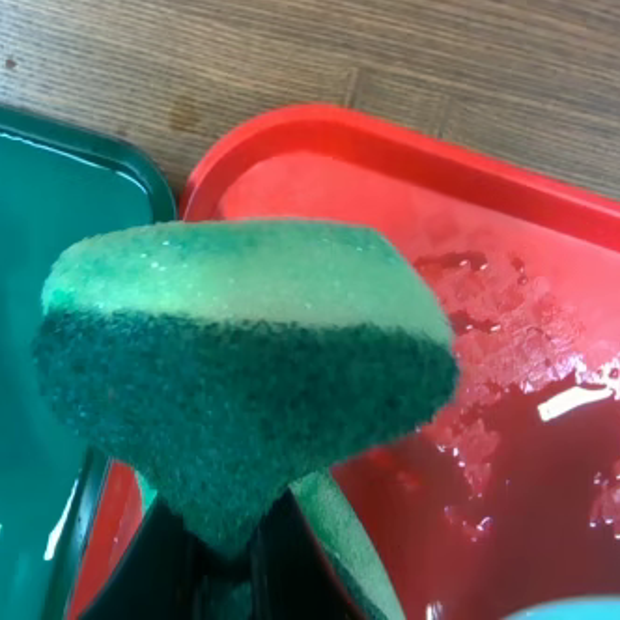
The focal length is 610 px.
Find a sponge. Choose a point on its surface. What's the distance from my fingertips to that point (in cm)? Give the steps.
Where the fingertips would meet: at (224, 499), depth ~ 9.5 cm
Sponge: at (241, 348), depth ~ 6.6 cm
Forward = object depth - fingertip depth = 6.6 - 9.5 = -2.9 cm
Right of the fingertips ~ 0.2 cm
Down from the fingertips ~ -2.7 cm
Total distance = sqrt(forward**2 + right**2 + down**2) = sqrt((-2.9)**2 + 0.2**2 + (-2.7)**2) = 4.0 cm
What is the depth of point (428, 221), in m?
0.224
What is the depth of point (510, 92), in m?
0.223
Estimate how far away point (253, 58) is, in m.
0.212
